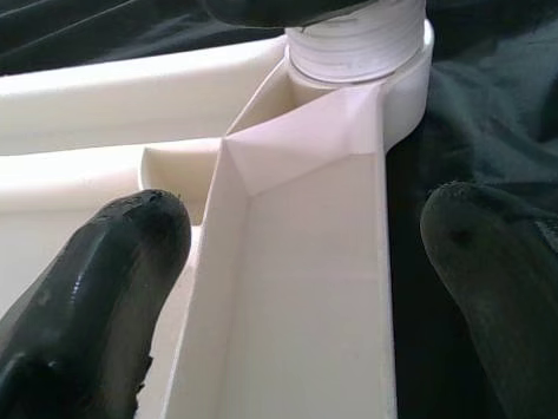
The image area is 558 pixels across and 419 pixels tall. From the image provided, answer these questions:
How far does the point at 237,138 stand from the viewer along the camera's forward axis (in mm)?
181

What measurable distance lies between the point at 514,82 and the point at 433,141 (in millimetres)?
52

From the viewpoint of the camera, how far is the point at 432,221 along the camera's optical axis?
0.333ft

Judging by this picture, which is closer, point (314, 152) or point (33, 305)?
point (33, 305)

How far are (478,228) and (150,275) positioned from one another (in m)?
0.056

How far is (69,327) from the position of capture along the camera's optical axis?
0.058m

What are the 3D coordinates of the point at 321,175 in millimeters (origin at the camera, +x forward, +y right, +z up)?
(181, 16, 13)

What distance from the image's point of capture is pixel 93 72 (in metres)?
0.241

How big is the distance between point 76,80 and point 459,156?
0.625 ft

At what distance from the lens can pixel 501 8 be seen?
0.838ft

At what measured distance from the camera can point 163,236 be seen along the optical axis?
0.285 ft

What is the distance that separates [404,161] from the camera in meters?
0.209

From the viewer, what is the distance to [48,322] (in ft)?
0.193

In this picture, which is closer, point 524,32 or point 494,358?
point 494,358

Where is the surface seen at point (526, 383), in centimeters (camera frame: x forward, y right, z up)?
(7.3, 3.7, -2.6)

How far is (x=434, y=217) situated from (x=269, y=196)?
0.092 m

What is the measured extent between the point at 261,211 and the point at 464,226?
0.334 ft

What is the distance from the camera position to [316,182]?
0.180 metres

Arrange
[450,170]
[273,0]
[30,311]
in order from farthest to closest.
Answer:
[450,170]
[273,0]
[30,311]

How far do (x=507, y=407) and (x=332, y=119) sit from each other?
4.75 inches

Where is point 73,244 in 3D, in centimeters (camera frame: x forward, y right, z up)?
(7.3, -3.2, -0.5)

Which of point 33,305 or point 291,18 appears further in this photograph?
point 291,18

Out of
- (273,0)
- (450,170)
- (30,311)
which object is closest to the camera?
(30,311)
